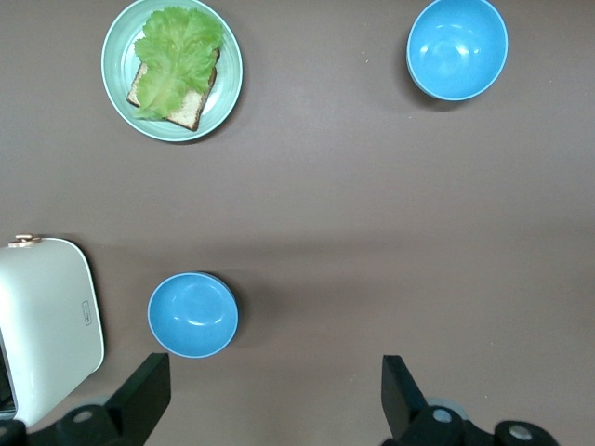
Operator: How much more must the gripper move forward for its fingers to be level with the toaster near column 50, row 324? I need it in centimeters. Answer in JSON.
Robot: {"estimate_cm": 30.0}
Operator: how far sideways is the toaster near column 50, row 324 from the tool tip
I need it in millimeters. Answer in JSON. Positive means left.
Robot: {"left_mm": 321}
